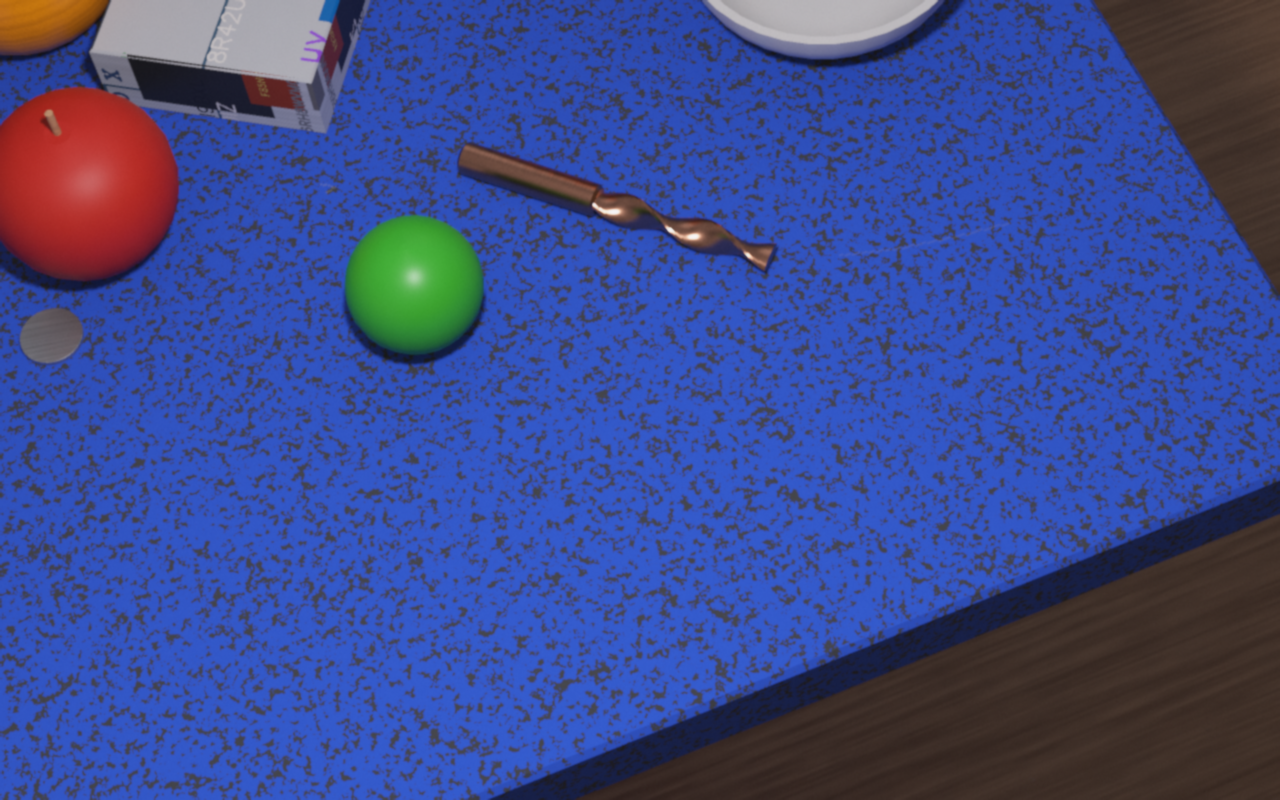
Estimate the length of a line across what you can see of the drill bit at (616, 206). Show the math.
Real size ~ 10.8 cm
Opposite edges: (458, 155), (772, 257)
Size in the image = sqrt((772 - 458)**2 + (257 - 155)**2) = 330 px
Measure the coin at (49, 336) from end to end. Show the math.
Real size ~ 2.0 cm
Opposite edges: (20, 336), (83, 336)
Size in the image = 83 - 20 = 63 px
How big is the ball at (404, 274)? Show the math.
Real size ~ 4.2 cm
Opposite edges: (365, 235), (462, 333)
Size in the image = sqrt((462 - 365)**2 + (333 - 235)**2) = 138 px
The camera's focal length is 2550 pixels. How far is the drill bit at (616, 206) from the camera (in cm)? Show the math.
Distance = focal length * real size / size in the image = 2550 * 10.8 / 330 = 83.5 cm
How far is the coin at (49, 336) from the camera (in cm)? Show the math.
Distance = focal length * real size / size in the image = 2550 * 2.0 / 63 = 81.0 cm
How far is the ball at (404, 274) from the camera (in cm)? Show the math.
Distance = focal length * real size / size in the image = 2550 * 4.2 / 138 = 77.6 cm
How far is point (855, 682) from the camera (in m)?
0.761
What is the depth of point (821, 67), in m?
0.841
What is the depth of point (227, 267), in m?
0.818
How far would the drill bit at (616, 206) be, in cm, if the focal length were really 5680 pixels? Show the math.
Distance = focal length * real size / size in the image = 5680 * 10.8 / 330 = 185.9 cm
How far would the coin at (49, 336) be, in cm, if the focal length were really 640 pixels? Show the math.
Distance = focal length * real size / size in the image = 640 * 2.0 / 63 = 20.3 cm
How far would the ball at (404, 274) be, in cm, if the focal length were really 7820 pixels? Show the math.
Distance = focal length * real size / size in the image = 7820 * 4.2 / 138 = 238.0 cm
